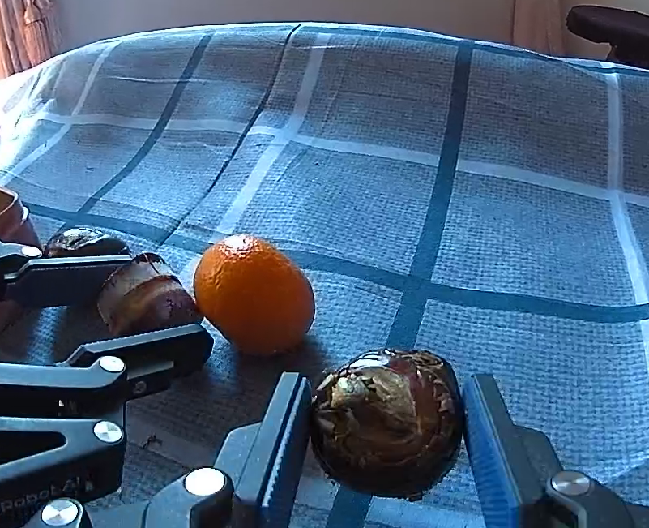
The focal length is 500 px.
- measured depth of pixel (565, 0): 1.98 metres
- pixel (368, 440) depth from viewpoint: 0.11 metres
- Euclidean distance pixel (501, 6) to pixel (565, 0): 0.41 metres
